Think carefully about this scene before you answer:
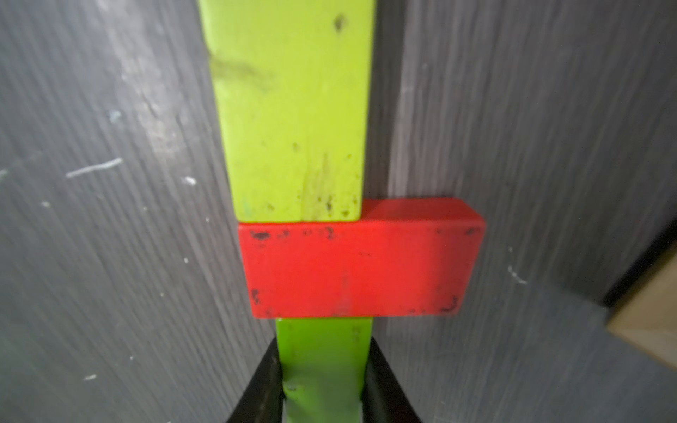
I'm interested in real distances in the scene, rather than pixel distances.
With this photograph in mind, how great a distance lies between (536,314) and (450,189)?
67mm

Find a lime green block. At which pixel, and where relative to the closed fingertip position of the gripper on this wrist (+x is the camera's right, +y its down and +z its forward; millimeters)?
(322, 366), offset (-2, -3, -15)

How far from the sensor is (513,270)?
8.3 cm

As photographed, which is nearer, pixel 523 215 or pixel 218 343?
pixel 523 215

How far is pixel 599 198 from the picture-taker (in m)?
0.072

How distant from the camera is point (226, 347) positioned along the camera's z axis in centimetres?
9.5

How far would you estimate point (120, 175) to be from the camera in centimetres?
6.5

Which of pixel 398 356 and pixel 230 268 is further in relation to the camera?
pixel 398 356

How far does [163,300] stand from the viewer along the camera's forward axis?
0.084 metres

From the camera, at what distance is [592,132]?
64 mm

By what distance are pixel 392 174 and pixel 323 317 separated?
0.044 m

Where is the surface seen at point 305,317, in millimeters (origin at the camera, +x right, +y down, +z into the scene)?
(-6, 28, 68)

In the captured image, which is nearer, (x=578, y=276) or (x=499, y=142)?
(x=499, y=142)

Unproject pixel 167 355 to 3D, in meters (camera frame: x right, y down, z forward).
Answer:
(-0.064, 0.054, 0.096)

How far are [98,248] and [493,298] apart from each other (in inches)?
5.37

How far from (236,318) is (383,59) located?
0.091m

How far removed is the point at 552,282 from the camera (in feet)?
0.282

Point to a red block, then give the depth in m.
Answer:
[361, 263], 0.062 m

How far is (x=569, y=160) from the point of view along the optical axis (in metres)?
0.067
